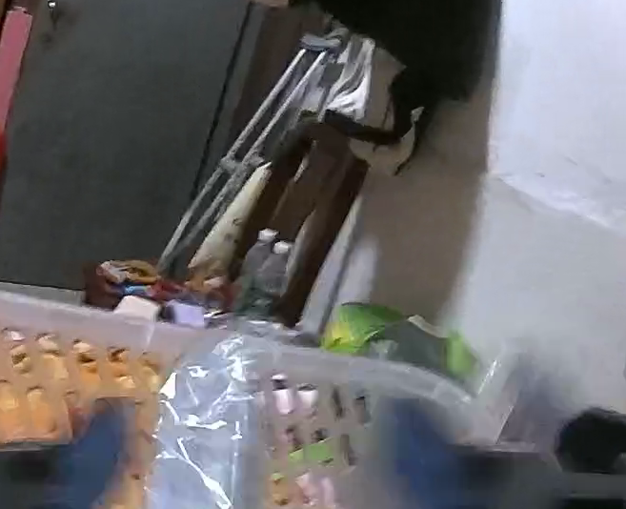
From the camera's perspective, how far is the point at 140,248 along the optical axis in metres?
2.659

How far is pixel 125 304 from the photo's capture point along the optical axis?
148.4 cm

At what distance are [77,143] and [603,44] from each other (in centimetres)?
193.4

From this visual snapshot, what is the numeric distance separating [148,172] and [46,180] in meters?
0.386

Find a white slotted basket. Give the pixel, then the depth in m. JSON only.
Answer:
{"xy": [30, 348], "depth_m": 0.291}

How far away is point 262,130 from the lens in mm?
1892

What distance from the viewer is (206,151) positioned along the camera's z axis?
8.785 feet

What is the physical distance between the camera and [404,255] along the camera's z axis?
1422 millimetres

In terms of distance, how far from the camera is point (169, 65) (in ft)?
8.219

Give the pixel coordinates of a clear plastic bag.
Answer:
[206, 481]

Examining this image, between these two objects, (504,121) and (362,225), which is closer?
(504,121)

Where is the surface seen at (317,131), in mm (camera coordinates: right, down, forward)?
(13, -297, 1701)

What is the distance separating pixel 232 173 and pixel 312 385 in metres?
1.551

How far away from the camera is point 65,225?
2.510 m

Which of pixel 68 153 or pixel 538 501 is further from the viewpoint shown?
pixel 68 153

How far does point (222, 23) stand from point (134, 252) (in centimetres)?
92.9

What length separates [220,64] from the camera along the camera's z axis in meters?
2.591

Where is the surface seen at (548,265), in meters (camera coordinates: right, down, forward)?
(0.369, 0.017, 1.071)

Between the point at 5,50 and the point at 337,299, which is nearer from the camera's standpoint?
the point at 337,299
